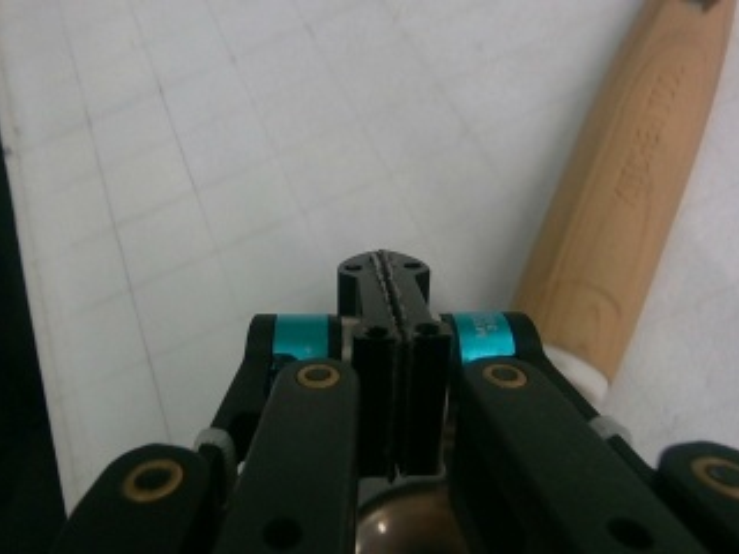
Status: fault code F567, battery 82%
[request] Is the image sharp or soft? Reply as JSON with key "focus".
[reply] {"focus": "soft"}
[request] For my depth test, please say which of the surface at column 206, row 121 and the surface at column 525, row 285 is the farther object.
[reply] surface at column 206, row 121
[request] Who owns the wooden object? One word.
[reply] Unknown
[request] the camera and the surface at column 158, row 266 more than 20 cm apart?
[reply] No.
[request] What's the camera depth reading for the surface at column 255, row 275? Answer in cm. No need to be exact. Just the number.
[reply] 12
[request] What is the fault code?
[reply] F567
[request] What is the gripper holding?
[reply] Nothing that can be seen
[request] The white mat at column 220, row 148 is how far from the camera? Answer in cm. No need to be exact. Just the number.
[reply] 14
